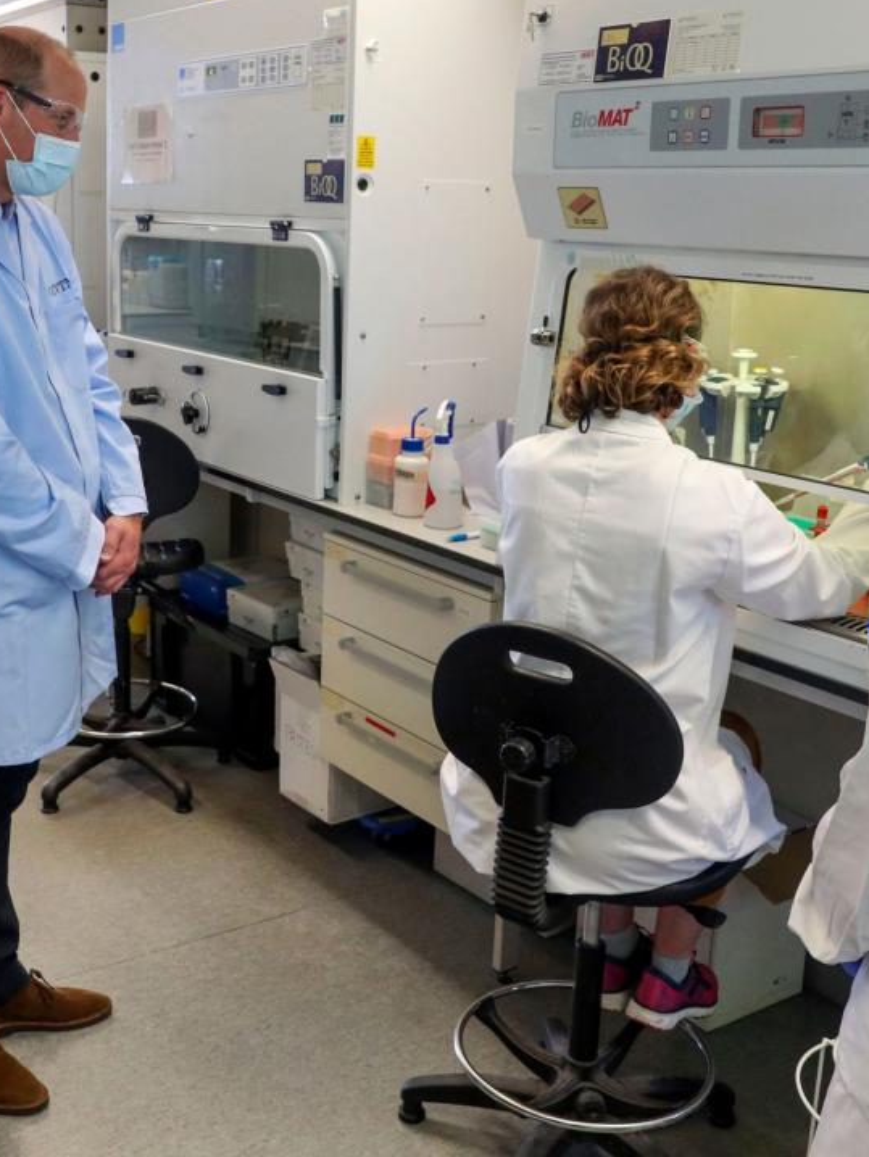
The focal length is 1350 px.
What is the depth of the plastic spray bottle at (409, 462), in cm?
280.3
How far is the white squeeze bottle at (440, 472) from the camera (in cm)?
272.5
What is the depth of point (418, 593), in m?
2.711
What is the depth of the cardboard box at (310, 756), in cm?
310.2
